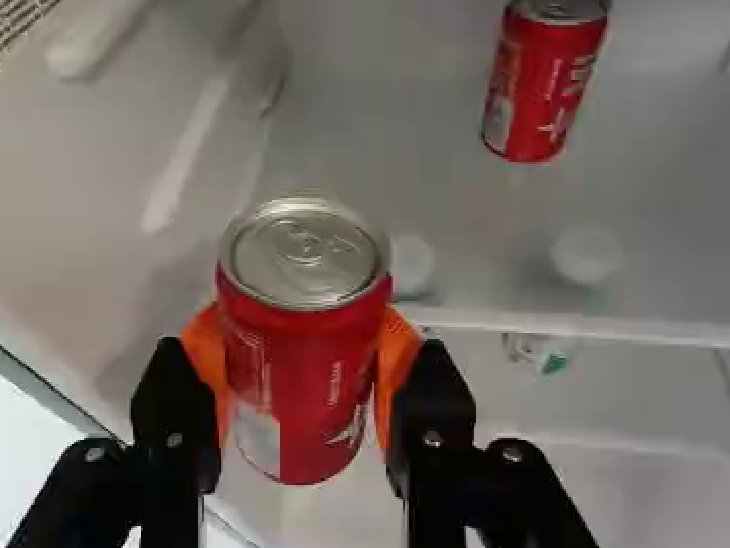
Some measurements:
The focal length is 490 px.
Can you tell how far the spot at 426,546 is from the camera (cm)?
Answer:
10.7 cm, roughly.
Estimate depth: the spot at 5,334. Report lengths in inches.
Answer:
It's 5.9 in away.
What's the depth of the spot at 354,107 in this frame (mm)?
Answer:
It's roughly 410 mm from the lens.
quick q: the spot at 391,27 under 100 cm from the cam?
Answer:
Yes.
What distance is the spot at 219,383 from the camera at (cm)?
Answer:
Approximately 15.0 cm.
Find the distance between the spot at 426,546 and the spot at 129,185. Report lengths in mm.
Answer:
About 175 mm apart.
